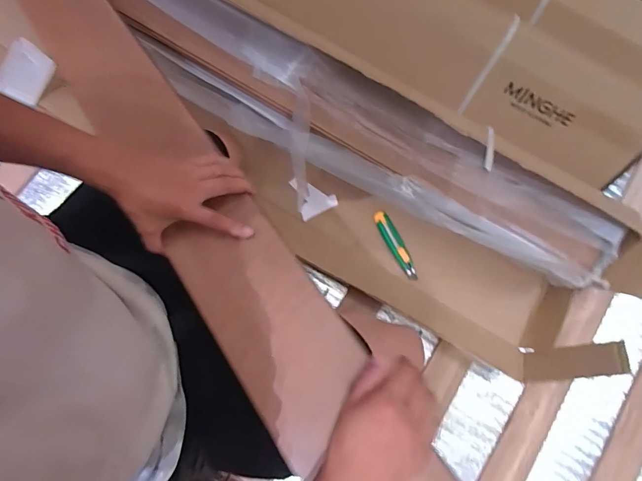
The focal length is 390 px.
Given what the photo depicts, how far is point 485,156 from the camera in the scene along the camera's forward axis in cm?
67.0

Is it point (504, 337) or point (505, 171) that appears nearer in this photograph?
point (505, 171)

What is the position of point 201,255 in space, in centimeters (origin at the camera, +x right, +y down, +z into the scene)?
(-15.3, 1.9, 49.5)

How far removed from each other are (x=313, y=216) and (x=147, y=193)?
455 millimetres

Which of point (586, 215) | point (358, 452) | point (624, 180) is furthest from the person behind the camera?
point (624, 180)

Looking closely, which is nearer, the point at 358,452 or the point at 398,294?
the point at 358,452

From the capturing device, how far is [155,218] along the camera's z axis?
18.99 inches

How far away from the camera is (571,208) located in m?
0.678

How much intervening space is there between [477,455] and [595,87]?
0.723 m

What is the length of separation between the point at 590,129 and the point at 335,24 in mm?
561

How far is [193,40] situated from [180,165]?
0.440m

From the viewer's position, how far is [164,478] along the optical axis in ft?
1.603

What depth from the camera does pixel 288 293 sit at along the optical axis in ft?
1.585

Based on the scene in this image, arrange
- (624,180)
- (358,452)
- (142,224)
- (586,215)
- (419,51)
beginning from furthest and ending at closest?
(624,180) > (419,51) > (586,215) > (142,224) > (358,452)

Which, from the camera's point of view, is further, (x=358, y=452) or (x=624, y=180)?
(x=624, y=180)

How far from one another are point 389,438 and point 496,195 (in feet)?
1.712

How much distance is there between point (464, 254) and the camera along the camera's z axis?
870 mm

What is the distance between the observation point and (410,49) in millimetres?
786

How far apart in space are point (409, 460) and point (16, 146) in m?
0.511

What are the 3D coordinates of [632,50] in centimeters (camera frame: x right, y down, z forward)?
(60.5, -37.0, 75.2)

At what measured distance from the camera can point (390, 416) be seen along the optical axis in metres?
0.360

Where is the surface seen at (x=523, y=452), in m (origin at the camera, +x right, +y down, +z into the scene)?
(0.415, 0.433, 0.793)

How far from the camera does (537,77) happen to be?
708mm
